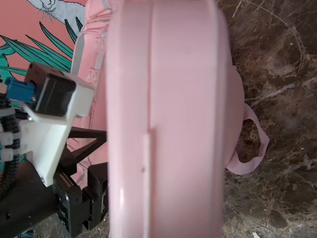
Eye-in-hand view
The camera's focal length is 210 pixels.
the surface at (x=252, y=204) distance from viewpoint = 9.0 inches
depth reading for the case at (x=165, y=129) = 2.1 inches
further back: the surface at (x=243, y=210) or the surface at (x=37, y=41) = the surface at (x=37, y=41)
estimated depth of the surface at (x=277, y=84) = 9.0 inches
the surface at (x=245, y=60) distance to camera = 10.2 inches
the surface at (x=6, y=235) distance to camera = 6.6 inches
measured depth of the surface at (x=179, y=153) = 2.1 inches
